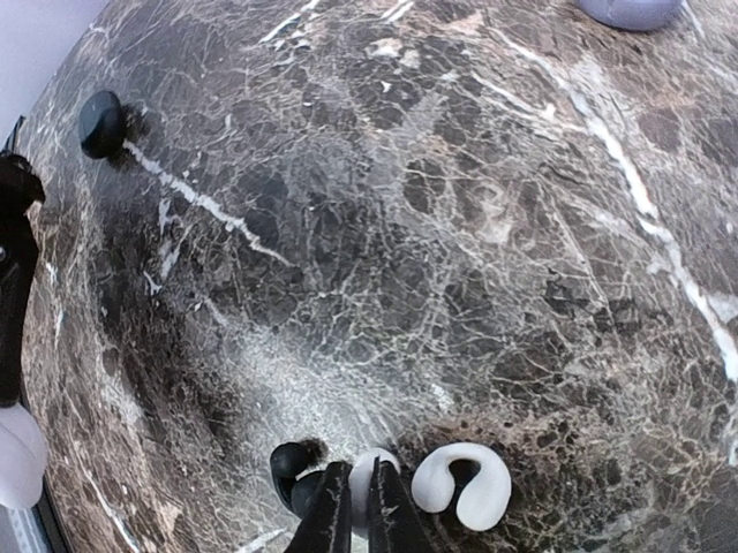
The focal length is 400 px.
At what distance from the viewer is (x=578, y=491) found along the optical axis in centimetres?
8.7

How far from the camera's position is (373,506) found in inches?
2.80

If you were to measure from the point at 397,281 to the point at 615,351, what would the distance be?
0.226 ft

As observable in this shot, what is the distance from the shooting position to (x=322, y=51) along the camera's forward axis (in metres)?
0.161

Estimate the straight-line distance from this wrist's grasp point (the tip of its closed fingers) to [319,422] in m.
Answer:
0.032

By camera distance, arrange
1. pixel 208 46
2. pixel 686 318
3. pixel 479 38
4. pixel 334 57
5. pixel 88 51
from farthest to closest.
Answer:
pixel 88 51 → pixel 208 46 → pixel 334 57 → pixel 479 38 → pixel 686 318

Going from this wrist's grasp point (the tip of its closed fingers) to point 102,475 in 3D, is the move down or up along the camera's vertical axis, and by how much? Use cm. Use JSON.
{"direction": "down", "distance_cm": 5.5}

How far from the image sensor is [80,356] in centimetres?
19.1

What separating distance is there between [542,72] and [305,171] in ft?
0.317

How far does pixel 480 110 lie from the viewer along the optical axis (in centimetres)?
12.4

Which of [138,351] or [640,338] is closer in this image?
[640,338]

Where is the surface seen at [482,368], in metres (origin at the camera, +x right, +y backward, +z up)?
(0.035, -0.106, -0.026)

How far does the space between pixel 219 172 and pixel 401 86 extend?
89mm

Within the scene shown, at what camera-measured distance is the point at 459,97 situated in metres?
0.128

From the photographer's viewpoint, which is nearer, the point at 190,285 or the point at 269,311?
the point at 269,311

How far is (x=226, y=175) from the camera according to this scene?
16.6cm

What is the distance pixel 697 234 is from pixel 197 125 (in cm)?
22.0

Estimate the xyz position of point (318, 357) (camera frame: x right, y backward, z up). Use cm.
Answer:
(-1.3, -12.8, -2.6)

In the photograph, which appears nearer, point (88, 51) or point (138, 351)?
point (138, 351)

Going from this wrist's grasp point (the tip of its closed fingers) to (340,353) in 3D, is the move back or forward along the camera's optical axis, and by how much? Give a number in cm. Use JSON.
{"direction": "forward", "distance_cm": 3.2}

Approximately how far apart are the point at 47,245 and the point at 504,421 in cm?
32.5

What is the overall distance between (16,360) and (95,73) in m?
0.323

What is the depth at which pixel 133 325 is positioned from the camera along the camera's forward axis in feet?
0.566

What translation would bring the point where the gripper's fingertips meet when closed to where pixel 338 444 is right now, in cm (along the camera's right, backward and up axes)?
(-0.7, -2.5, -0.1)

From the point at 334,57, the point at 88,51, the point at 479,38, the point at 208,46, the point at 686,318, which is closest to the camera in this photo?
the point at 686,318

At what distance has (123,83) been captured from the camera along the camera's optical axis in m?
0.249

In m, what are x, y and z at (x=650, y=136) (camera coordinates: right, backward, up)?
(0.094, -0.097, 0.045)
